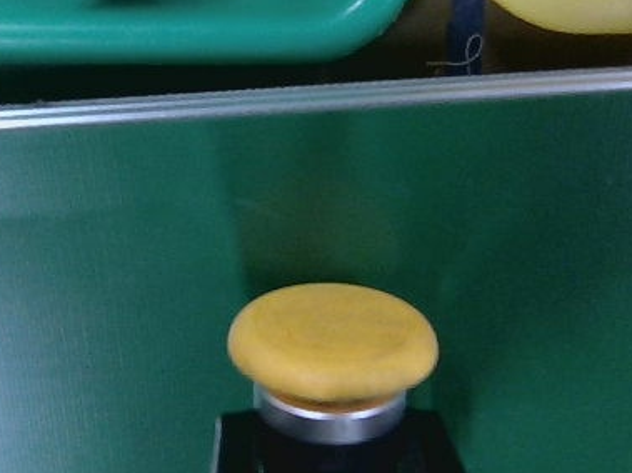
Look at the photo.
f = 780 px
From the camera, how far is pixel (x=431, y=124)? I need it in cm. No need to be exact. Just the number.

15

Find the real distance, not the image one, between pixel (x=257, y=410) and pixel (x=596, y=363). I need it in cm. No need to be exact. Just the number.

7

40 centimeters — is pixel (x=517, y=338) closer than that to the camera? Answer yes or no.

Yes.

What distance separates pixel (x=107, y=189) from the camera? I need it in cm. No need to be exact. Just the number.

15

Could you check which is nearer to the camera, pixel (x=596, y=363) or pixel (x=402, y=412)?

pixel (x=402, y=412)

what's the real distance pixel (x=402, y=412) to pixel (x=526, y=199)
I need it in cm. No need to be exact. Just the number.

5

